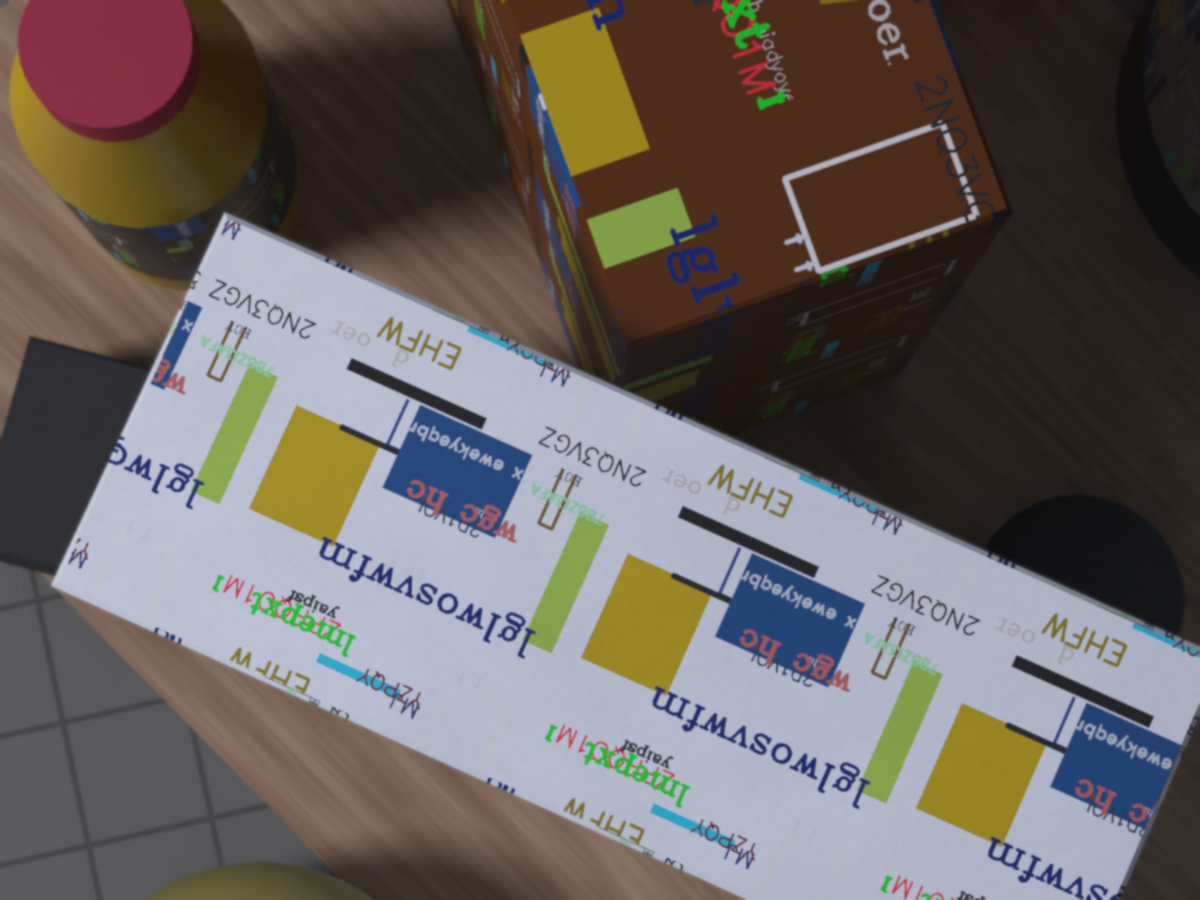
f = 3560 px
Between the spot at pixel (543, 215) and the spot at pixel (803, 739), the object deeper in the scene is the spot at pixel (543, 215).
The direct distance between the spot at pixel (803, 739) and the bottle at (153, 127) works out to 182 millimetres.
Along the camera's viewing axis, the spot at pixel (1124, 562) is 696 millimetres out.
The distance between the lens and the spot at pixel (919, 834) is 506 millimetres.
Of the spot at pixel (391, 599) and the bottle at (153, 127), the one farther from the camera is the bottle at (153, 127).
